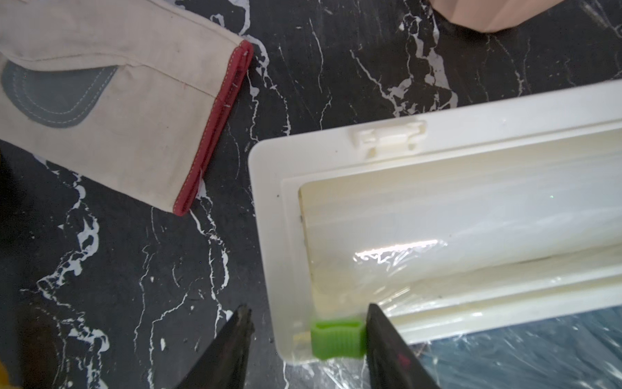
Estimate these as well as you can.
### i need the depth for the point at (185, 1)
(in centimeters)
About 17.0 cm.

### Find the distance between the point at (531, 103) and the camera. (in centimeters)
About 10.0 cm.

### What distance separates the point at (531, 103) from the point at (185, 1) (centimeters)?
About 22.7 cm.

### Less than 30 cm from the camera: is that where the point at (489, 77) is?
Yes.

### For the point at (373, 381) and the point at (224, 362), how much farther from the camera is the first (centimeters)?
About 2.0 cm.

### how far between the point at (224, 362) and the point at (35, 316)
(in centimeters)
About 21.3 cm.

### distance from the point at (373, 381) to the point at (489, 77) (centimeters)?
About 20.5 cm.

